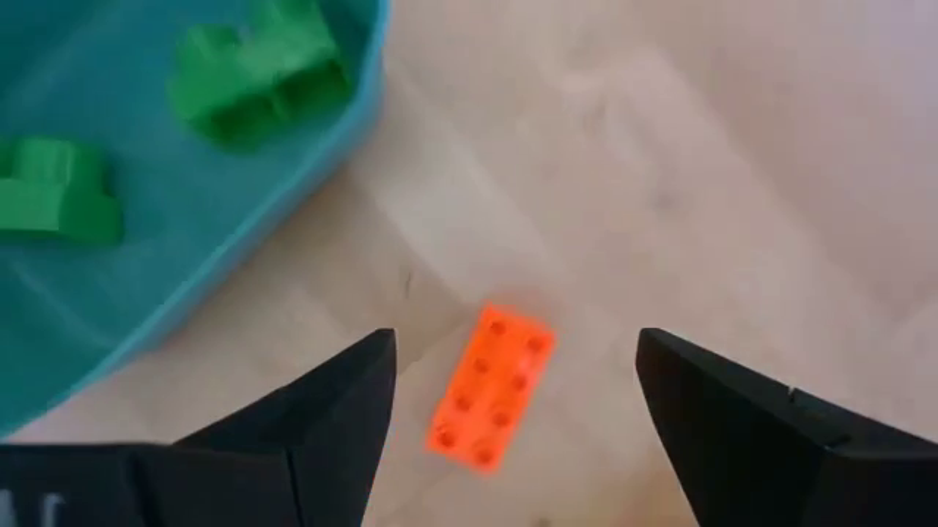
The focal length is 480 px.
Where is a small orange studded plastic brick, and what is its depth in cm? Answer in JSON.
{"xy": [491, 384], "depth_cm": 18.9}
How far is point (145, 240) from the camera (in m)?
0.205
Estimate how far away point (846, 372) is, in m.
0.209
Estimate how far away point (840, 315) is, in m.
0.210
